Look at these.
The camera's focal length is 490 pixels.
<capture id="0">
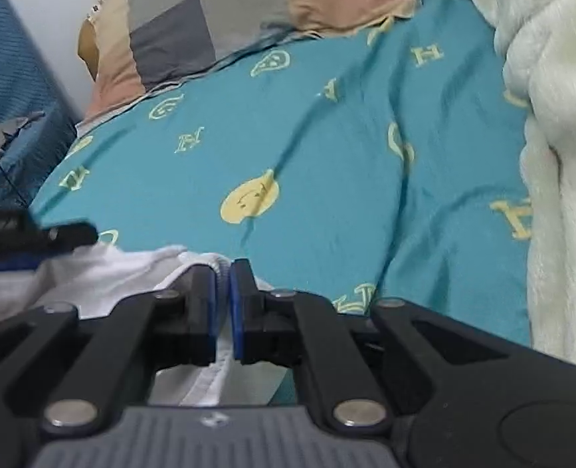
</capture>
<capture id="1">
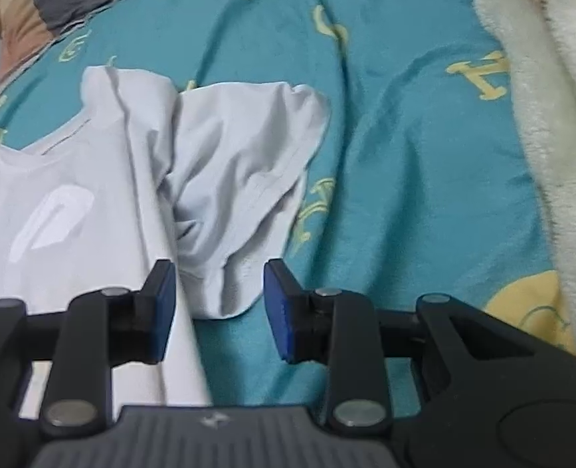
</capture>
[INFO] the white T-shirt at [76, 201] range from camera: 36.5 cm
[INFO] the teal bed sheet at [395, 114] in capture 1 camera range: 32.5 cm
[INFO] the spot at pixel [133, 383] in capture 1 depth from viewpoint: 22.9 cm
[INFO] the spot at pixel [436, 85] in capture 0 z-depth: 54.5 cm
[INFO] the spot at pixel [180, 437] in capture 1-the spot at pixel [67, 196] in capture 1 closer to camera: the spot at pixel [180, 437] in capture 1
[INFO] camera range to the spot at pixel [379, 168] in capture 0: 47.1 cm
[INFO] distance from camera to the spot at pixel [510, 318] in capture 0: 30.0 cm
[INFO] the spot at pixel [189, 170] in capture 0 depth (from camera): 60.8 cm
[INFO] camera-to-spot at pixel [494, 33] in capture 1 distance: 22.2 cm
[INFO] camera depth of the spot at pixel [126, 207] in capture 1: 32.6 cm
